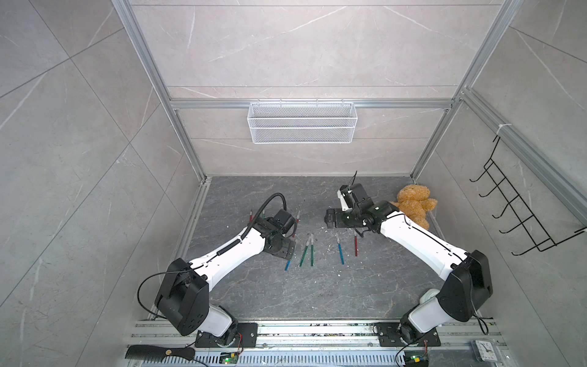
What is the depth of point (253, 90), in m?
0.908
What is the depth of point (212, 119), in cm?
100.8
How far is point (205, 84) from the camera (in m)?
0.892
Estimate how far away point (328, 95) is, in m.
0.930
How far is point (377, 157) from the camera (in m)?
1.189
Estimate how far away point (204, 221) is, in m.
1.050
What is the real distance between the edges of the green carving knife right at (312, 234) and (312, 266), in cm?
13.8
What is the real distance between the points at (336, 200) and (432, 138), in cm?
54.5
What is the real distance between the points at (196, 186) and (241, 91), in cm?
61.8
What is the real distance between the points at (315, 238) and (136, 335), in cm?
72.4
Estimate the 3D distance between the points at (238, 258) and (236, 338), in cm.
40.4
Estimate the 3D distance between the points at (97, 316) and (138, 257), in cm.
18.7
